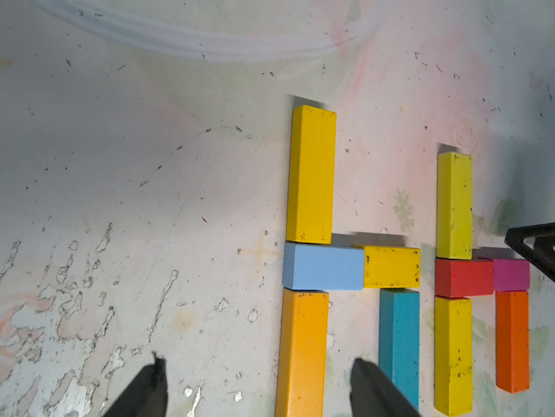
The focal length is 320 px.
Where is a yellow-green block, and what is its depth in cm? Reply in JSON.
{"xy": [452, 308], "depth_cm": 27.2}
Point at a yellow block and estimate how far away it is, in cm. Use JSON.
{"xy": [310, 194], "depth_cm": 22.0}
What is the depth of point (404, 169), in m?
0.28
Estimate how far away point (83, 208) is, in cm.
17.8
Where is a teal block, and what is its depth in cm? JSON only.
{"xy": [398, 308], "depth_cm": 24.8}
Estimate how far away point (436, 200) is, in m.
0.29
